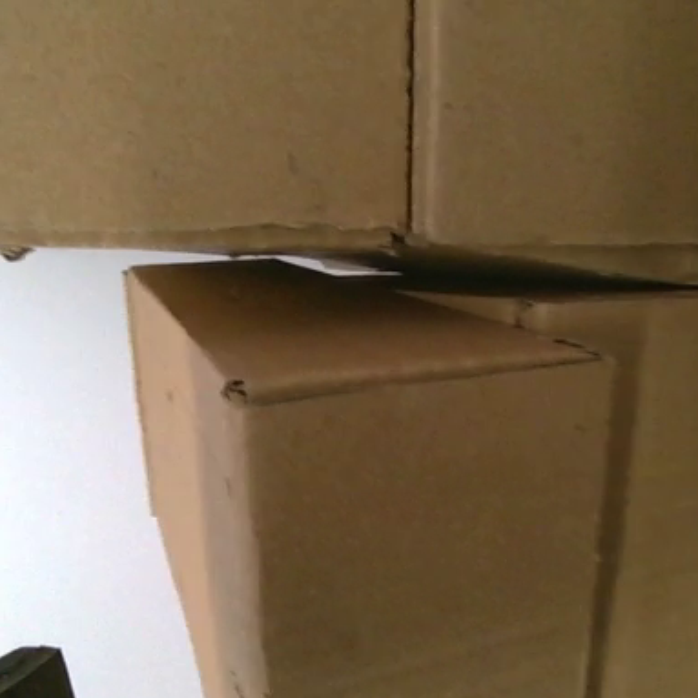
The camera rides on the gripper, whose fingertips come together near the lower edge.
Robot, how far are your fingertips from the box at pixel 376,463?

Roughly 3.2 centimeters

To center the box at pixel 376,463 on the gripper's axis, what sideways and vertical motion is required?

Left by 0.3 centimeters; up by 3.1 centimeters

